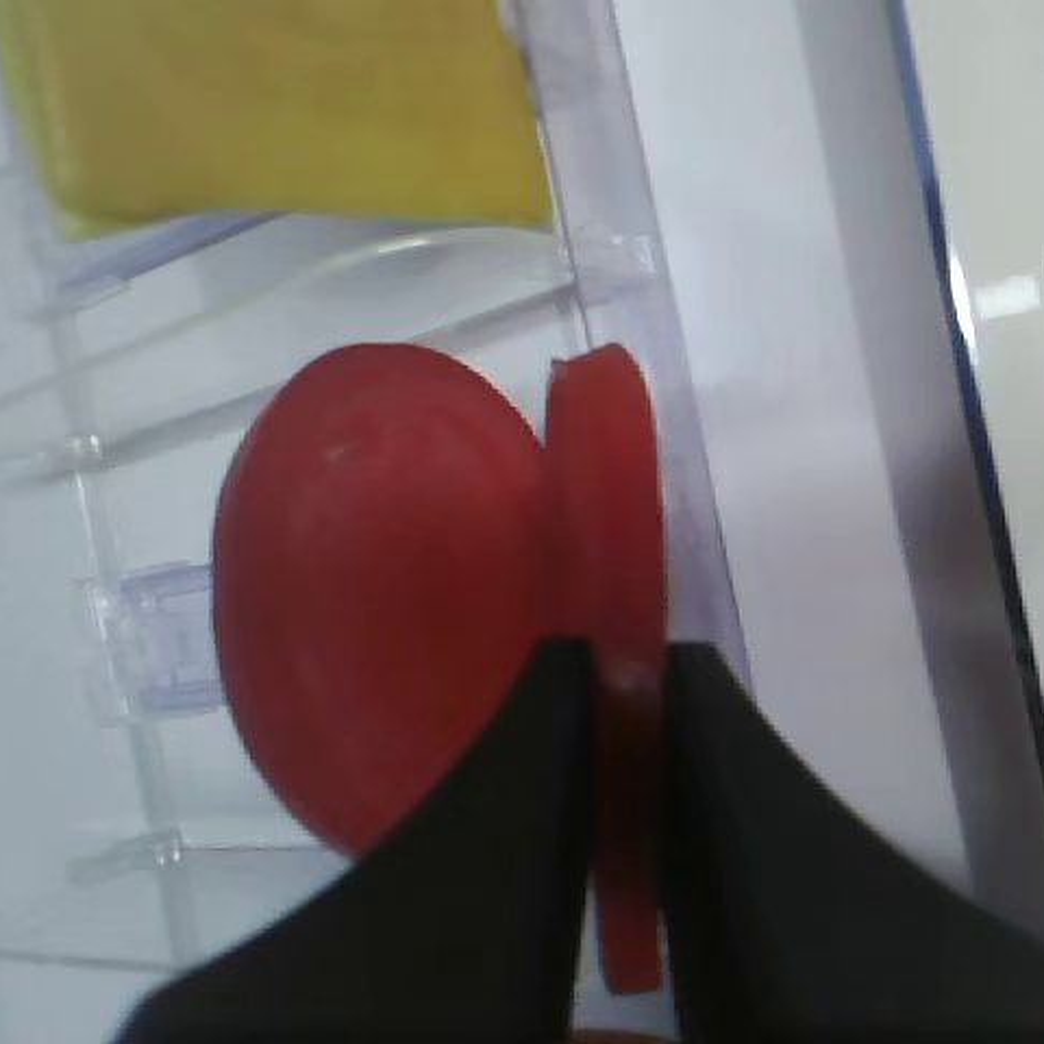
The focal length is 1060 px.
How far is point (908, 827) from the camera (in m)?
0.180
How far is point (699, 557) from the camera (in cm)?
19.5
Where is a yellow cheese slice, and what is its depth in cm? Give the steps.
Pixel: (277, 98)
Endpoints: (14, 120), (536, 120)
Span in the image = 536 - 14 = 522 px
True span ≈ 8.3 cm
Depth = focal length * true span / span in the image = 1060 * 8.3 / 522 = 16.9 cm
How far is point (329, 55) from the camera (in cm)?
16.6
